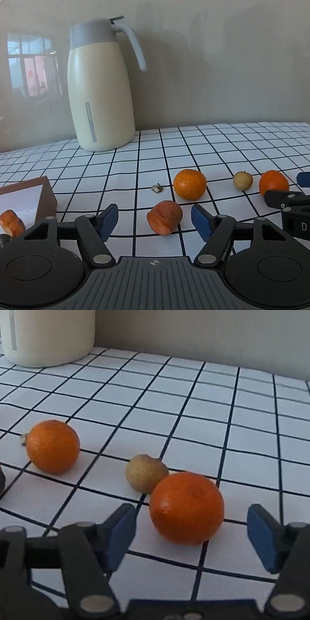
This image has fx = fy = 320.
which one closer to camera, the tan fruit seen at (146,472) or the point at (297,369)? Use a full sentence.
Between the tan fruit seen at (146,472) and the point at (297,369), the one more in the foreground is the tan fruit seen at (146,472).
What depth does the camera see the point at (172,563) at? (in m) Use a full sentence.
The point at (172,563) appears at a camera distance of 0.179 m.
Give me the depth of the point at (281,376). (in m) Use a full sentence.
Along the camera's viewing axis, the point at (281,376) is 0.417 m out.
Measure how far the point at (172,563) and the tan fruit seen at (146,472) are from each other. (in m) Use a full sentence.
A string stretched from the point at (172,563) to the tan fruit seen at (146,472) would measure 0.062 m.
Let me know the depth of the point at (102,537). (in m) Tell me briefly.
The depth of the point at (102,537) is 0.097 m.
